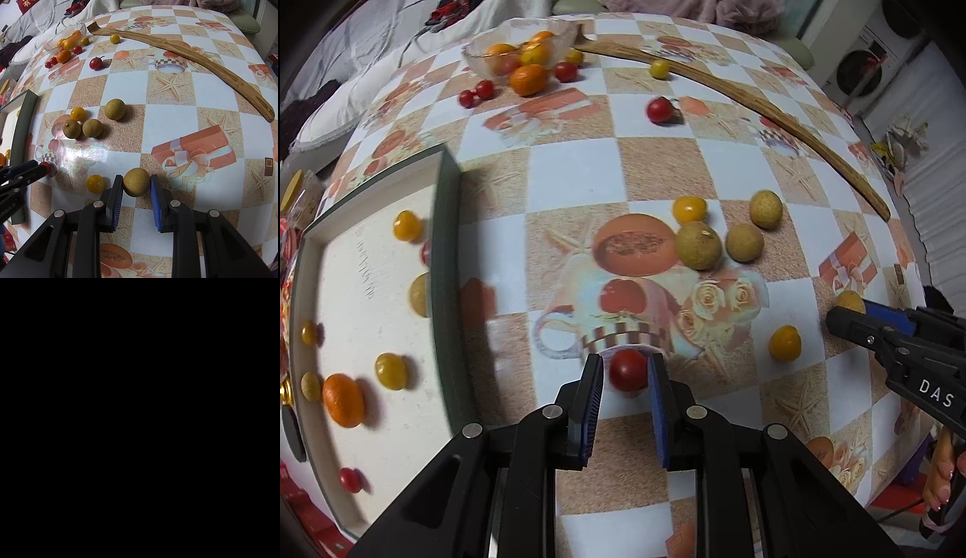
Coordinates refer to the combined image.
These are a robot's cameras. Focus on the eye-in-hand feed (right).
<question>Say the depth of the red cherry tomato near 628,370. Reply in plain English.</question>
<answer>Somewhere near 130 mm.</answer>
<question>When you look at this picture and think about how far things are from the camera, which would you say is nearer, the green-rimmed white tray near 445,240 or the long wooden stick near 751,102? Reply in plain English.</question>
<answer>the green-rimmed white tray</answer>
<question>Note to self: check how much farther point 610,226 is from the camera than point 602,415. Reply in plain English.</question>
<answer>by 27 mm</answer>
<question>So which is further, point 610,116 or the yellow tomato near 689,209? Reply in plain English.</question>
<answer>Point 610,116 sits farther back.</answer>
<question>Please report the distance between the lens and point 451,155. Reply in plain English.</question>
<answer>Estimated at 138 mm.</answer>
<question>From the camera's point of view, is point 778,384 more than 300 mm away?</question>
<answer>no</answer>
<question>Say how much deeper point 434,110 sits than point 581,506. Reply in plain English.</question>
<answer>Close to 64 mm.</answer>
